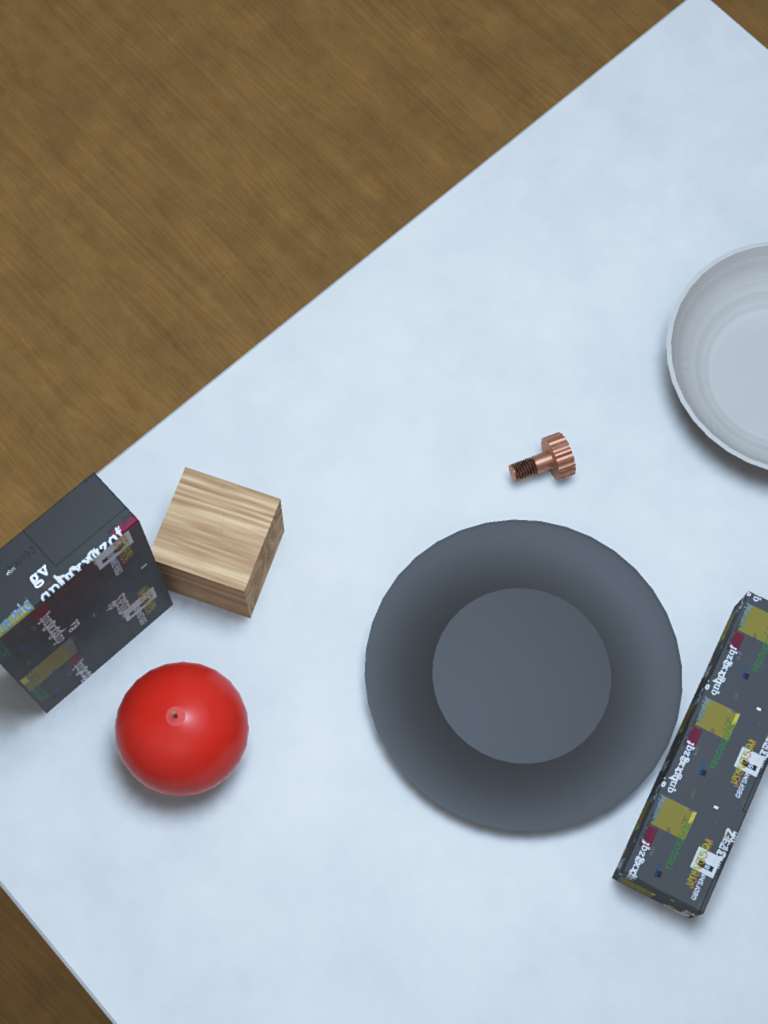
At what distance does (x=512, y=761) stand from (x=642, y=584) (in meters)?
0.135

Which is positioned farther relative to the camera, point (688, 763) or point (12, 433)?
point (12, 433)

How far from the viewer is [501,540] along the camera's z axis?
93.7cm

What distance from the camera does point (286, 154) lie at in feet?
6.367

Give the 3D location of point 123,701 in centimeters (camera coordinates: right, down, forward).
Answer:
(-14.8, 10.8, 86.0)

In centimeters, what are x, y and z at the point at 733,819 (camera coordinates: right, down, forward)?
(19.8, 17.5, 86.0)

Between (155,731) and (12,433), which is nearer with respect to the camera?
(155,731)

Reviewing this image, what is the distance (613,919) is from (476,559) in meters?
0.227

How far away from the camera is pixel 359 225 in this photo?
191.0 centimetres

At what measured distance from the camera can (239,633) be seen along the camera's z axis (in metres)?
0.927

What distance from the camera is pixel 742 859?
2.920ft

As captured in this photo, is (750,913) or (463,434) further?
(463,434)

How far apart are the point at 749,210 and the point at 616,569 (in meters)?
0.281

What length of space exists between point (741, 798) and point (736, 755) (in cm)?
2.5

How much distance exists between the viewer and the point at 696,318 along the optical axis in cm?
98.4

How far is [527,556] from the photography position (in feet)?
3.072

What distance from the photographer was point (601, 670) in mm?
921

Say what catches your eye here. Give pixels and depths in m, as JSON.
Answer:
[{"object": "box", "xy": [706, 773], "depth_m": 0.869}, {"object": "plate", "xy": [523, 675], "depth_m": 0.919}]
